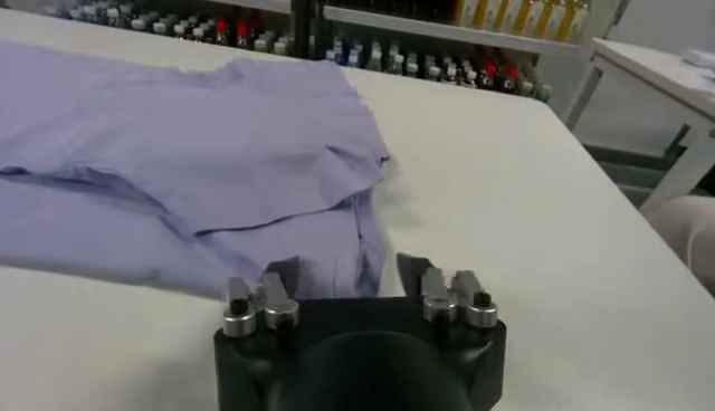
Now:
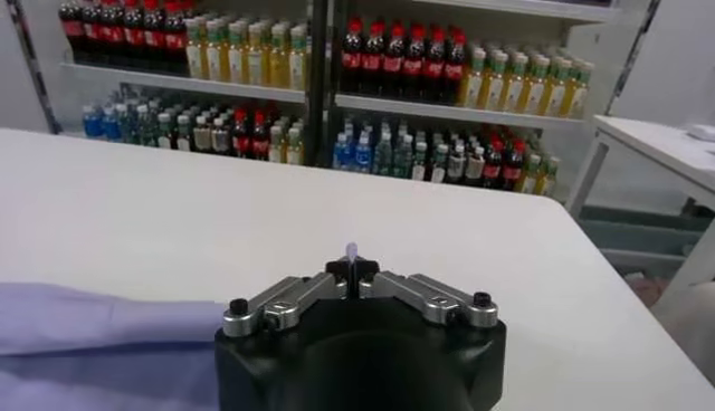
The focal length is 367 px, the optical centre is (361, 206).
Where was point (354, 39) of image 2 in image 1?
out of view
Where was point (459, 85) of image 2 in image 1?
[456, 1]
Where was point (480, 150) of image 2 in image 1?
[473, 74]
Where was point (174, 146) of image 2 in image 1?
hidden
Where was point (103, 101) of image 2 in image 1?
[68, 2]
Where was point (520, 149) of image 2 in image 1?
[512, 75]
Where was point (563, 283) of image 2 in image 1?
[543, 166]
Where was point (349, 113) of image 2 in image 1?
[338, 29]
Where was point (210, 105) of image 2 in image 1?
[189, 15]
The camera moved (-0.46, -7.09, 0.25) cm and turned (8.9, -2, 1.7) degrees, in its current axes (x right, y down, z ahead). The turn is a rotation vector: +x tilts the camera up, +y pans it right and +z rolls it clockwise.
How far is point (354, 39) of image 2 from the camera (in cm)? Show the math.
Same point in image 1: out of view, so can't triangulate
Depth by eye ≈ 124.0 cm
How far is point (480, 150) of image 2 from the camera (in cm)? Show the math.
Same point in image 1: (473, 74)
Lens distortion: small
Without the rotation = (473, 74) rotated by (-8.9, 2, -1.7) degrees = (479, 131)
Disparity in y = 131 - 150 = -19 px
Pixels from centre = 131 - 206 = -75 px
Depth = (focal length × move down - pixels from centre × move ahead) / disparity = (367 × (-7.09) - (-75) × 0.25) / (-19) = (-2602.03 - (-18.75)) / (-19) = -2583.28 / (-19) = 136.0 cm
